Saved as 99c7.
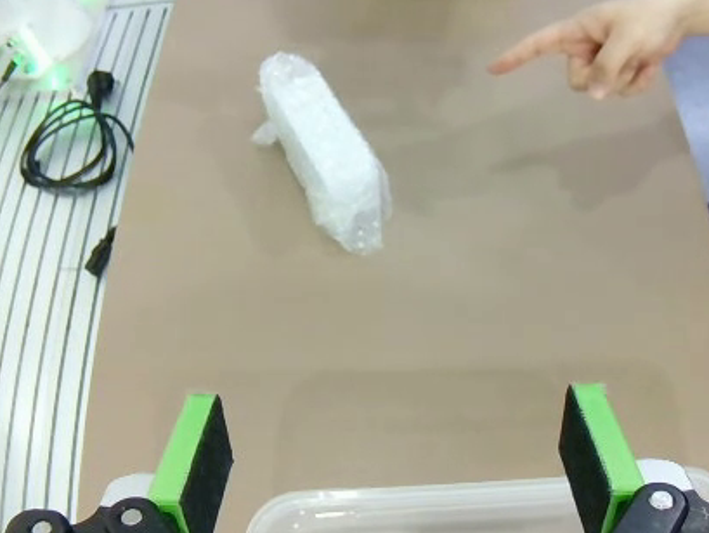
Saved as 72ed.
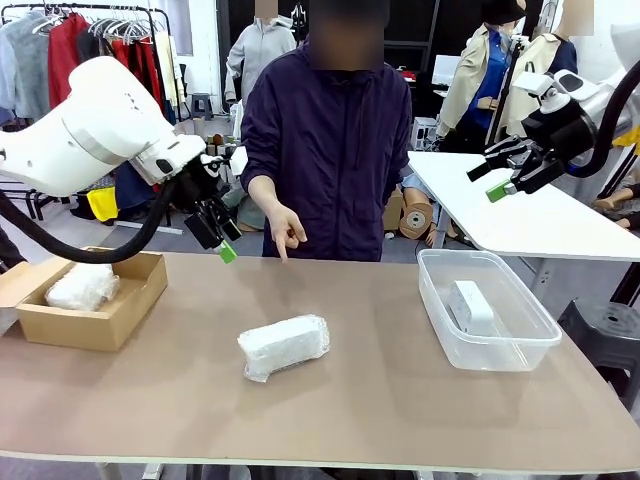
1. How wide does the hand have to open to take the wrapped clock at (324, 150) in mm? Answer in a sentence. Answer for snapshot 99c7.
The width across the wrapped clock at (324, 150) works out to 71 mm.
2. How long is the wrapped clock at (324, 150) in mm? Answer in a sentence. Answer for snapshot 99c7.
The object referred to as the wrapped clock at (324, 150) is roughly 201 mm long.
